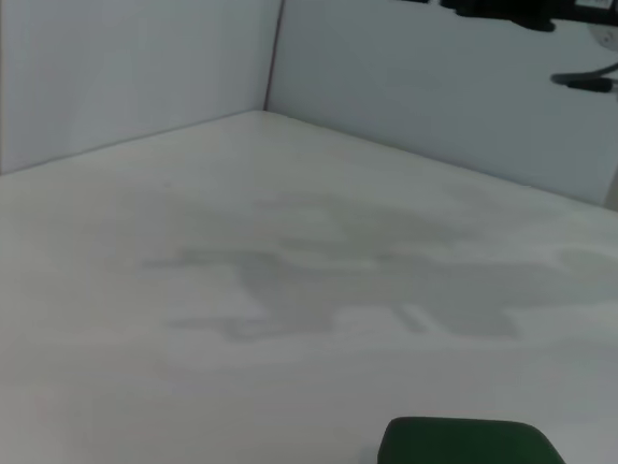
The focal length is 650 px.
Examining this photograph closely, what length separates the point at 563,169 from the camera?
68.1 cm

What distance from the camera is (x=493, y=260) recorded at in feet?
1.675

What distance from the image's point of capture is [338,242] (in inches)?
19.11

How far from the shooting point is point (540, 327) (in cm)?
42.6

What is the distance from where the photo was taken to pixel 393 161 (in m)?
0.705

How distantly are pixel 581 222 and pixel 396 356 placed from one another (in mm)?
360

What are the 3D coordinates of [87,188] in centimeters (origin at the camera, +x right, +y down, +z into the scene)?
(-16.2, -3.2, 48.5)

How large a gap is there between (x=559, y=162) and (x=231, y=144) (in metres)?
0.336

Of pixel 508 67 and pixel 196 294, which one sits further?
pixel 508 67

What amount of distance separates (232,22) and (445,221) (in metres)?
0.288

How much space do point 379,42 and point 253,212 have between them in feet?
0.965

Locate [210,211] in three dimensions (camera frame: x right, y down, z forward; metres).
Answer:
(-0.074, -0.016, 0.492)

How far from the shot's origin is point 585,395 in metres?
0.363

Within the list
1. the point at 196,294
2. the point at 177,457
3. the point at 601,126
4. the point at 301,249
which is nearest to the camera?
the point at 177,457

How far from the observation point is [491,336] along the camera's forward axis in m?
0.402

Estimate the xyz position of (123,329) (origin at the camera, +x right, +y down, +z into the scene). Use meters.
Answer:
(-0.095, 0.050, 0.338)

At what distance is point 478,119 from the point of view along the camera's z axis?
0.691 metres

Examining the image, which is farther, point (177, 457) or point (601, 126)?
point (601, 126)

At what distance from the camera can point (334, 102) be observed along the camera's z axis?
0.738 m

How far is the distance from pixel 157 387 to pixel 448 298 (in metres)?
0.214

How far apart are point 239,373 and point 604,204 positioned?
1.741ft

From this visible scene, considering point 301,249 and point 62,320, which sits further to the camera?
point 301,249

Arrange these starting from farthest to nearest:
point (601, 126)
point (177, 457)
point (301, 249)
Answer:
point (601, 126) > point (301, 249) > point (177, 457)
